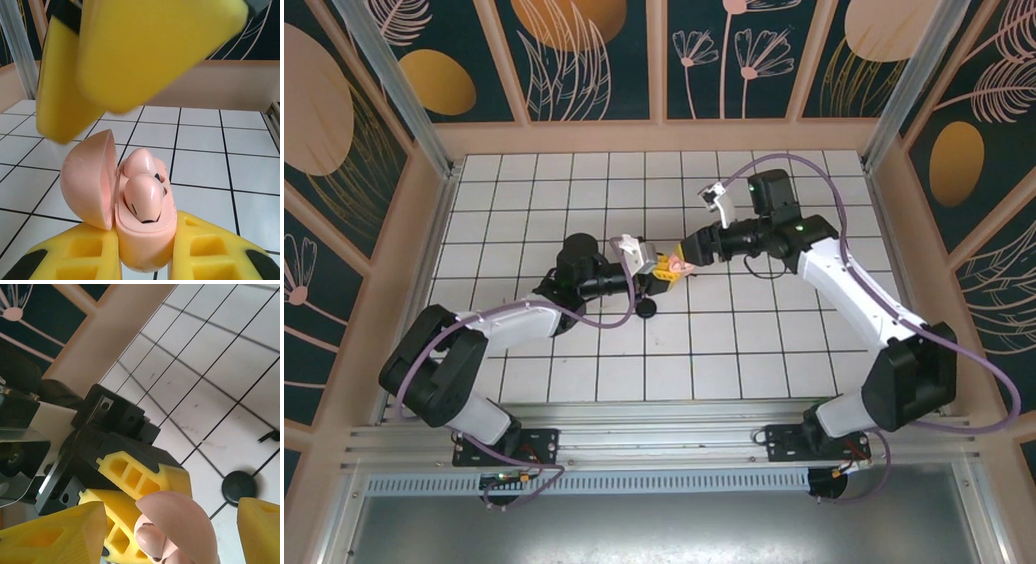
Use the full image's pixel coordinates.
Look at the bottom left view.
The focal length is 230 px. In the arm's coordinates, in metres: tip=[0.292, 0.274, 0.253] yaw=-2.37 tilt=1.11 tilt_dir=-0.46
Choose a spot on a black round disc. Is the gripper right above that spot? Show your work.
Black round disc: pixel (239, 486)
Spot straight below the gripper: (181, 514)
Error right in the image ≈ -0.038 m, after correcting for the viewing angle (in raw pixels, the point is right of the landing spot)
Error up in the image ≈ 0.069 m
Image right, in the arm's axes = (cos(yaw), sin(yaw)) = (cos(-2.37), sin(-2.37)) = (-0.717, -0.697)
Image up, in the arm's axes = (-sin(yaw), cos(yaw)) = (0.697, -0.717)
Move = error right * image right + error up * image up = -0.038 * (-0.717, -0.697) + 0.069 * (0.697, -0.717) = (0.075, -0.023) m
Target = tip + move = (0.292, 0.274) + (0.075, -0.023) = (0.367, 0.251) m
Distance to move = sqrt(0.075^2 + (-0.023)^2) = 0.078 m
Lined up (within 0.02 m)? 0.078 >= 0.02, so no
